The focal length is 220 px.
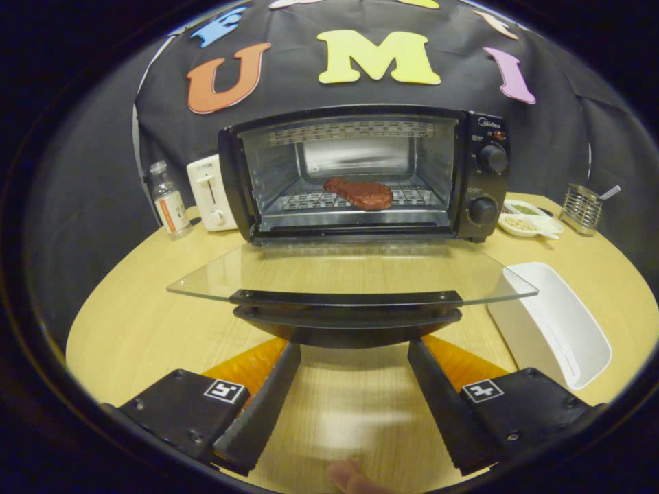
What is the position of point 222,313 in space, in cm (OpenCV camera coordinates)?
(-11.9, 8.1, 20.9)

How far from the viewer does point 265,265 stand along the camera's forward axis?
274mm

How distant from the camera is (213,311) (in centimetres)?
21.2

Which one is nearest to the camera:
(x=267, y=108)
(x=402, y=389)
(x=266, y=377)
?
(x=266, y=377)

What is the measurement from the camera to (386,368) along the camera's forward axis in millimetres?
139

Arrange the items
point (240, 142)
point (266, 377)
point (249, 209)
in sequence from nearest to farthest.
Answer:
1. point (266, 377)
2. point (240, 142)
3. point (249, 209)

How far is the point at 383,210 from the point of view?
0.855 ft

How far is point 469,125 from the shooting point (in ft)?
0.54

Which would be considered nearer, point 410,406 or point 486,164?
point 410,406

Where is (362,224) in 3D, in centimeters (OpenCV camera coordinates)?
(4.1, -3.3, 26.9)

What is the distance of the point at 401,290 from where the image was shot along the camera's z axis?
0.686 feet

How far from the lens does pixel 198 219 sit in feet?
1.59

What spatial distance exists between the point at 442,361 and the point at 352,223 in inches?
8.44

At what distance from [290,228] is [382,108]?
20.1 centimetres

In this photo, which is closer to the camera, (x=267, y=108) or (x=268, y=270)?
(x=268, y=270)

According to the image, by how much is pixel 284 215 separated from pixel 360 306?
22.7 centimetres

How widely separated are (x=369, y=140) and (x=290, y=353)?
0.43 metres

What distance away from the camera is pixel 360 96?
47.0 cm

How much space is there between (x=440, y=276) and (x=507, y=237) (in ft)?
0.56

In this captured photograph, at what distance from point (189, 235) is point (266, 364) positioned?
1.388 ft

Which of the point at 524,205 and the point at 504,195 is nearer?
the point at 504,195

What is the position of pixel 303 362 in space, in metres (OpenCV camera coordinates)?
(-0.024, 0.105, 0.153)

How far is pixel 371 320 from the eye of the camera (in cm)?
9.9
